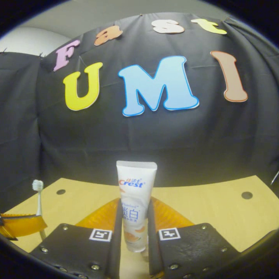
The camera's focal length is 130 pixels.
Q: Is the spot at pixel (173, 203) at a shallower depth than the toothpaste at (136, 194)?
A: No.
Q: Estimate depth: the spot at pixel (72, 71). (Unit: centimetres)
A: Approx. 63.6 centimetres.
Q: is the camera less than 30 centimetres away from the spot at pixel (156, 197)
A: No.
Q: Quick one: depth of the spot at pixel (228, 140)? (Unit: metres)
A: Approx. 0.457 metres.
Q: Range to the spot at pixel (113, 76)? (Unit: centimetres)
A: Approx. 58.1 centimetres.
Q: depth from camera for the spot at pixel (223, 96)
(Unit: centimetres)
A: Approx. 42.6 centimetres.
